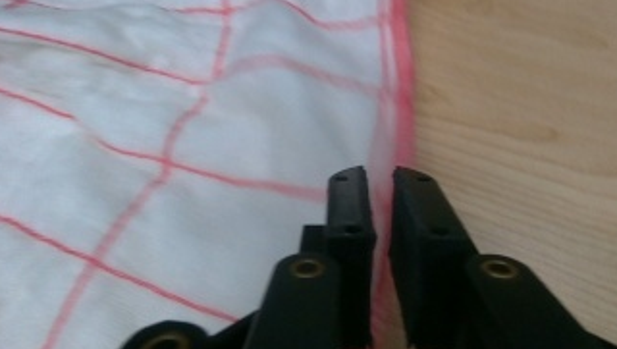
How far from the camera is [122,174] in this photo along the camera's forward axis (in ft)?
0.530

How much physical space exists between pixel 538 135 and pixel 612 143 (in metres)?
0.029

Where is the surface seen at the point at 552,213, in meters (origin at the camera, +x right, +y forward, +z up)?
(0.089, 0.146, -0.014)

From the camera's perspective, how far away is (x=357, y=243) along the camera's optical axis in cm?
7.7

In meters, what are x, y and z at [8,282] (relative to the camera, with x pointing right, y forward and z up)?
(-0.100, 0.145, -0.036)

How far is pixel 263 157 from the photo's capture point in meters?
0.162

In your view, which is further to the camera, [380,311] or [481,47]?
[481,47]

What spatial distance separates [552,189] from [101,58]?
193 mm

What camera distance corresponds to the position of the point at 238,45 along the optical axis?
0.189 m

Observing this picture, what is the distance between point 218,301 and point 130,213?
0.047 meters

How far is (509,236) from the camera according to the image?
0.143m

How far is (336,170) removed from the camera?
0.158 m

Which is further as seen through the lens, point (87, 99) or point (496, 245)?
point (87, 99)

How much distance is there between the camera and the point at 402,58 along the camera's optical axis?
181 mm

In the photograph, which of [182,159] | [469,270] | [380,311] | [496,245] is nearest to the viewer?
[469,270]

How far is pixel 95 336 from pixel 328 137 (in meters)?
0.104

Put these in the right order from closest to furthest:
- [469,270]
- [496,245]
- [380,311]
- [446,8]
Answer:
[469,270]
[380,311]
[496,245]
[446,8]

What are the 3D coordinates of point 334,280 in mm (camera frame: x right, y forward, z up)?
(4, 68, -17)

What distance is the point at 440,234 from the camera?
0.077 m

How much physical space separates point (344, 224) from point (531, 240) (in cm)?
9.5

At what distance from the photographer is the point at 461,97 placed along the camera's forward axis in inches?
6.73

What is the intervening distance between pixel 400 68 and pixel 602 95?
0.282ft

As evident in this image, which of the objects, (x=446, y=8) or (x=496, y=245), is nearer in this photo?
(x=496, y=245)
